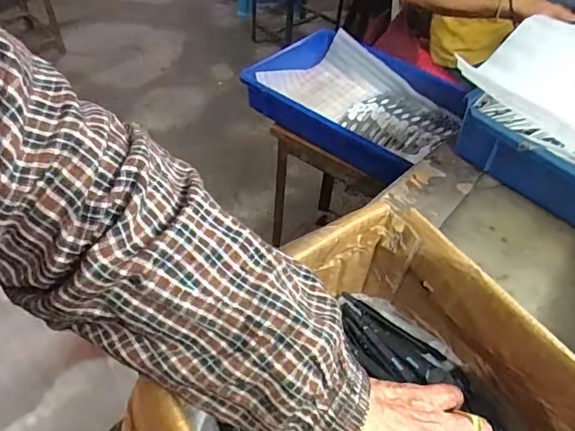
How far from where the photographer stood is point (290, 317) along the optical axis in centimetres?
22.1

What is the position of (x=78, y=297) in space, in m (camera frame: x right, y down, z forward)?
(-0.090, 0.035, 0.199)

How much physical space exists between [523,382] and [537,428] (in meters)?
0.037

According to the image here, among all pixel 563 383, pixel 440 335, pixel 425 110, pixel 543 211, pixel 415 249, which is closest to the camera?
pixel 563 383

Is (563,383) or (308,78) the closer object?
(563,383)

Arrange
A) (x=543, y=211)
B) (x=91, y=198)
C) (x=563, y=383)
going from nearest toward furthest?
(x=91, y=198), (x=563, y=383), (x=543, y=211)

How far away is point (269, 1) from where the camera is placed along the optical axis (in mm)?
2466

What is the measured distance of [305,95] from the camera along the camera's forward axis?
1005 millimetres

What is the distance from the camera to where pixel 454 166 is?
2.012ft

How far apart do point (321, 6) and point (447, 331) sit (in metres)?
2.296

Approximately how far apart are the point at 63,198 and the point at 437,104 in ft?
3.141

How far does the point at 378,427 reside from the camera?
245 mm

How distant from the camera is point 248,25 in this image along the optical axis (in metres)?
2.235

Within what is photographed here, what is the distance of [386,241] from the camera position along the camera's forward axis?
361 millimetres

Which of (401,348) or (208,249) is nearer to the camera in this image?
(208,249)

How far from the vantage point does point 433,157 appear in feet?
2.035

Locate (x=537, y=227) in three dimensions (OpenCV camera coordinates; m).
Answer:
(0.299, 0.014, 0.552)

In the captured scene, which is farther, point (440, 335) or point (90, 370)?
point (90, 370)

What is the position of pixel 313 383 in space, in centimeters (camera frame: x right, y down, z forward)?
(1.2, 7.9, 21.8)

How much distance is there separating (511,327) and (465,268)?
47 millimetres

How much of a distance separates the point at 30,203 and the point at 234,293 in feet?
0.322

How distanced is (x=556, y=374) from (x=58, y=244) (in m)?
0.295

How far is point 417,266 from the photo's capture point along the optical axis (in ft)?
1.175
